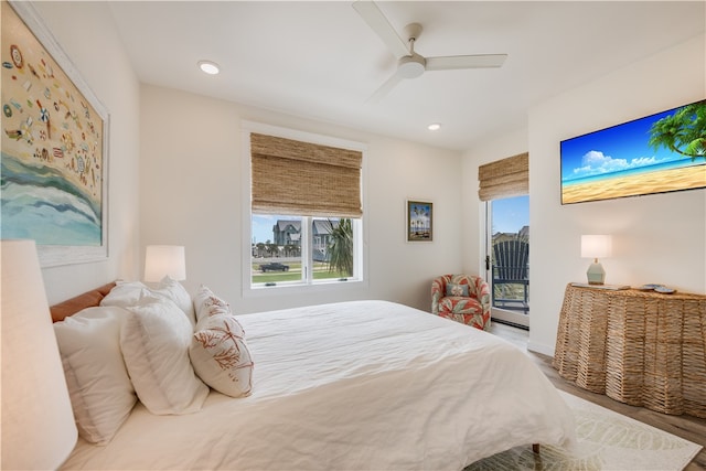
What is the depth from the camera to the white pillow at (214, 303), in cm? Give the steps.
Edge pixels: (194, 313), (229, 304)
Actual size parallel to the image plane ~ 19.8 cm
Size in the image = sqrt((229 - 194)**2 + (313 - 304)**2) = 36 px
Focal length ~ 290 px
Distance = focal length * actual size / size in the image = 290 * 19.8 / 36 = 159.5 cm
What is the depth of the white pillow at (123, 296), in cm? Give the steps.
Edge pixels: (100, 305), (147, 286)
Actual size parallel to the image plane ~ 25.2 cm
Size in the image = sqrt((147 - 100)**2 + (305 - 286)**2) = 51 px
Distance = focal length * actual size / size in the image = 290 * 25.2 / 51 = 143.3 cm
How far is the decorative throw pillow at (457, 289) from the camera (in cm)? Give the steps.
Edge pixels: (445, 289), (468, 290)
Actual size parallel to the image plane ~ 32.8 cm
Size in the image = sqrt((468 - 445)**2 + (290 - 289)**2) = 23 px
Distance = focal length * actual size / size in the image = 290 * 32.8 / 23 = 413.6 cm
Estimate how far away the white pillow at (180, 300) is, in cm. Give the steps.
Edge pixels: (151, 284), (195, 323)
Actual size parallel to the image plane ~ 34.5 cm
Size in the image = sqrt((195 - 151)**2 + (323 - 284)**2) = 59 px
Distance = focal length * actual size / size in the image = 290 * 34.5 / 59 = 169.6 cm
